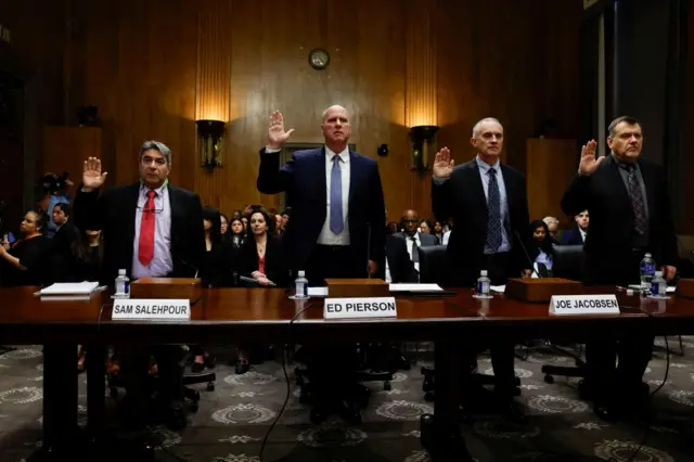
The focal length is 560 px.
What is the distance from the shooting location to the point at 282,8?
831 cm

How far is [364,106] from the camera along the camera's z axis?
8.45 m

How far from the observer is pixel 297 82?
8.34m

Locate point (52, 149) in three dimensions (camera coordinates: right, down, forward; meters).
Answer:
(-4.02, -1.12, 7.65)

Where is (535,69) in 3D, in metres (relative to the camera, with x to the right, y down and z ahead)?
(2.91, -2.49, 8.66)

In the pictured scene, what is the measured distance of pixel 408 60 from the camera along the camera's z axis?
845 cm

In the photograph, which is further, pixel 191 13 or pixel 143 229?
pixel 191 13

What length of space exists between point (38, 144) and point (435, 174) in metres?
6.95

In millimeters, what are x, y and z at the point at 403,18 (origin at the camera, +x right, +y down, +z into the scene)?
(860, -3203, 8469)

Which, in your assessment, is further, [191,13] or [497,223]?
[191,13]

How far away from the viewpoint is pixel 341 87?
8.41 m

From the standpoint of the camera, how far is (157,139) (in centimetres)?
834

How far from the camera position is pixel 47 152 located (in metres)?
7.64

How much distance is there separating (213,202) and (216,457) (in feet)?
20.5

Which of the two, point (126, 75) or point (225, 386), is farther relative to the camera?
point (126, 75)

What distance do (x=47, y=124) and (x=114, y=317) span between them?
7.37m

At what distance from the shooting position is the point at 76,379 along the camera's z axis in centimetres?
217

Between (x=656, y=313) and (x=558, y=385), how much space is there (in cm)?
183

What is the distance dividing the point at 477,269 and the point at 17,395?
8.69 feet

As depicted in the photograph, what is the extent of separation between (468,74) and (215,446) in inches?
292

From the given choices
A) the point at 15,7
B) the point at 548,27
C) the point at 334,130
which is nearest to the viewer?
the point at 334,130

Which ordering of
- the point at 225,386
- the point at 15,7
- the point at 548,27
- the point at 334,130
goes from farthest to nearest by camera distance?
the point at 548,27
the point at 15,7
the point at 225,386
the point at 334,130

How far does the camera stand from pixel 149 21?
26.8ft
